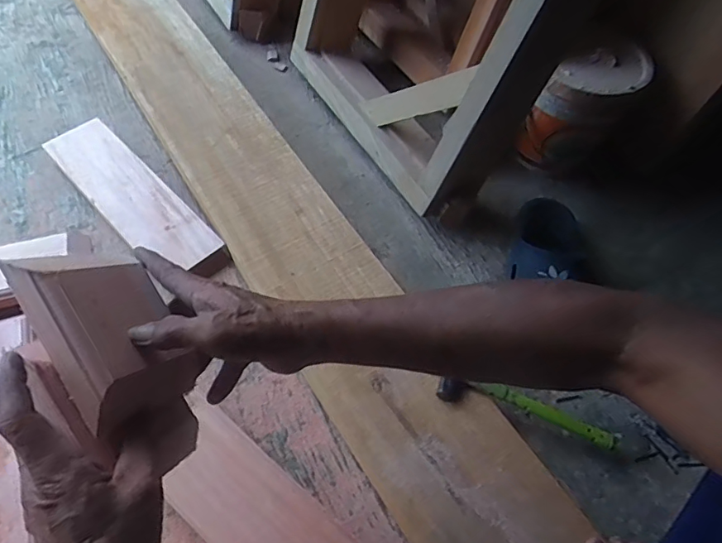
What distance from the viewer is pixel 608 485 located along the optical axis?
2.243 feet

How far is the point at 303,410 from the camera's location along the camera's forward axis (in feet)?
2.30

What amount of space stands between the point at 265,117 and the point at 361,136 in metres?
0.18

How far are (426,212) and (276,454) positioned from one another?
0.44 metres

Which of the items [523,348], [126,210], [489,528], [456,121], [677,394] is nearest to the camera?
[677,394]

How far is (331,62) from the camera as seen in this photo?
994 millimetres

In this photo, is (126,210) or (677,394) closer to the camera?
(677,394)

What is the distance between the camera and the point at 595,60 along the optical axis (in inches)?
32.19

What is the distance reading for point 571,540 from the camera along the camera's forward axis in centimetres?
60.7

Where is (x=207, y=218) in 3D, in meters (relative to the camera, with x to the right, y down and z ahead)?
(-0.259, -0.090, 0.848)

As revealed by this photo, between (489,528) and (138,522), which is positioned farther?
(489,528)

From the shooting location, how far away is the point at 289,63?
3.510 feet

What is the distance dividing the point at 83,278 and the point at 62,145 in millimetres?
652

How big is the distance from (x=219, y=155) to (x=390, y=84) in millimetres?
409

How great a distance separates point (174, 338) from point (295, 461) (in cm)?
37.0

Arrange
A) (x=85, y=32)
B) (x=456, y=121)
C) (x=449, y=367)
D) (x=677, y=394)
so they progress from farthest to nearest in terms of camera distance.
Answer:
(x=85, y=32), (x=456, y=121), (x=449, y=367), (x=677, y=394)

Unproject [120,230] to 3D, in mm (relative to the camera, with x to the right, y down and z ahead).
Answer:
(-388, -66, 808)

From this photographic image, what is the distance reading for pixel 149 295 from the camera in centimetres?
41.7

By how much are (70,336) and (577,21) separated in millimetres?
782

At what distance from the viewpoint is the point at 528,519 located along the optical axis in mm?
619

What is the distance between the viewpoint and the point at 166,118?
3.018 feet

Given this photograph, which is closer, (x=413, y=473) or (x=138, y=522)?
(x=138, y=522)

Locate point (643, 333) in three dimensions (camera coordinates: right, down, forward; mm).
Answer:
(168, 37, 312)
